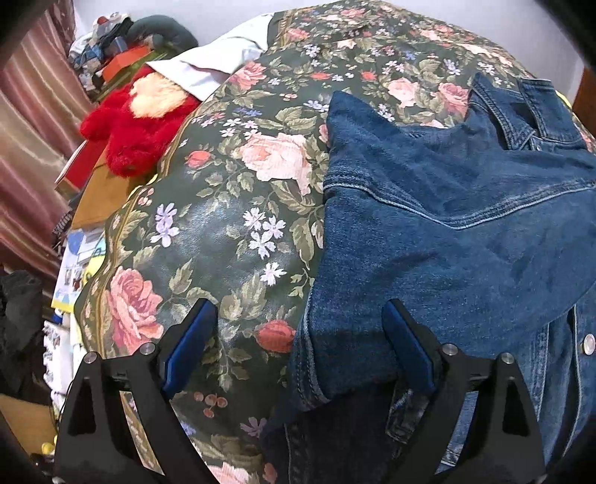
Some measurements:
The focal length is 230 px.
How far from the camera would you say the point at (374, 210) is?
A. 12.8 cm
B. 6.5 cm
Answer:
A
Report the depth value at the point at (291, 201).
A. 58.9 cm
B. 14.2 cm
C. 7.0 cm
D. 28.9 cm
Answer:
B
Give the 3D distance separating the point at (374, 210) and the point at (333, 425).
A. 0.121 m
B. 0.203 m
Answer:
A
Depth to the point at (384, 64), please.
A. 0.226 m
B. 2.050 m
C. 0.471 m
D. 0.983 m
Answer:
A
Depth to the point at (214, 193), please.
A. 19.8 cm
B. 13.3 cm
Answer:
B
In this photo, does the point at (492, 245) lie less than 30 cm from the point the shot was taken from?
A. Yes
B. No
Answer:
A
